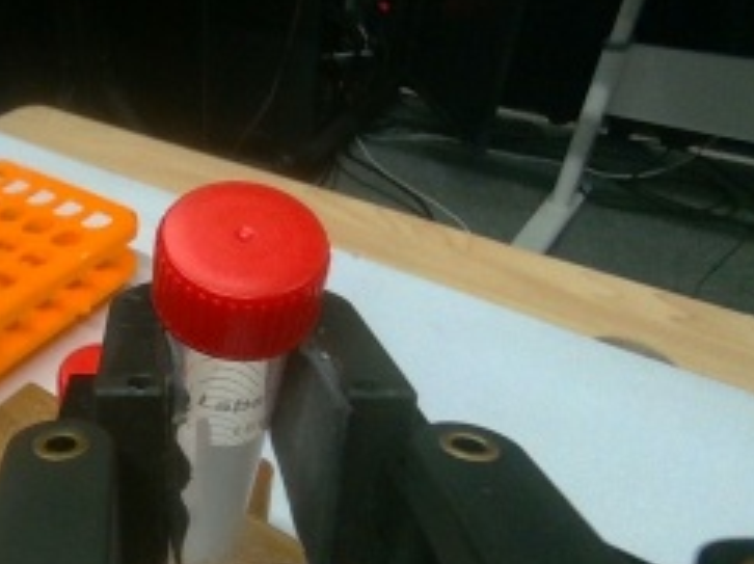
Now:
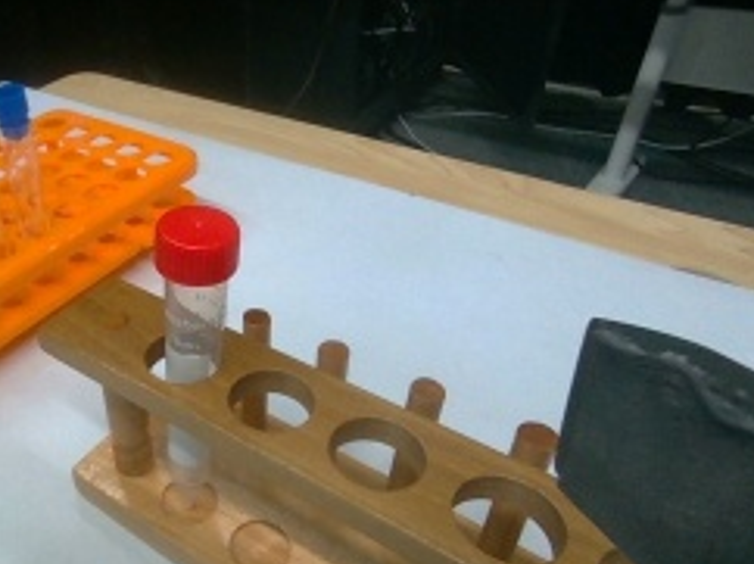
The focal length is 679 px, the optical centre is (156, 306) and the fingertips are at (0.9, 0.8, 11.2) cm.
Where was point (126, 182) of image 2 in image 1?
[63, 244]
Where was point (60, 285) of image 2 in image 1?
out of view
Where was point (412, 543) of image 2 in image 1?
out of view
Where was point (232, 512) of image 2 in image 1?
out of view
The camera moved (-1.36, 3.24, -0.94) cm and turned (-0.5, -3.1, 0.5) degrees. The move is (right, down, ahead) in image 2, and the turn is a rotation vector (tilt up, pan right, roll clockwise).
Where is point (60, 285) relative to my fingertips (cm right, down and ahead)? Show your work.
Match in image 1: out of view, so can't triangulate
Estimated depth: about 33.9 cm
Right of the camera = (x - centre x) * depth / focal length = (60 - 156) * 33.9 / 679 = -4.8 cm
Down from the camera = (y - centre y) * depth / focal length = (285 - 306) * 33.9 / 679 = -1.0 cm
From the fingertips = (right, down, depth) - fingertips = (-4.8, -1.0, 33.9) - (0.9, 0.8, 11.2) = (-5.7, -1.8, 22.7) cm
Is that point where the fingertips would close? no
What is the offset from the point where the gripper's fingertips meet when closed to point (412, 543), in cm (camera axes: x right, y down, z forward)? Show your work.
Match in image 1: out of view, so can't triangulate
Estimated depth: about 14.6 cm
Right of the camera = (x - centre x) * depth / focal length = (412 - 156) * 14.6 / 679 = 5.5 cm
Down from the camera = (y - centre y) * depth / focal length = (543 - 306) * 14.6 / 679 = 5.1 cm
From the fingertips = (right, down, depth) - fingertips = (5.5, 5.1, 14.6) - (0.9, 0.8, 11.2) = (4.6, 4.3, 3.4) cm
Is that point where the fingertips would close? no
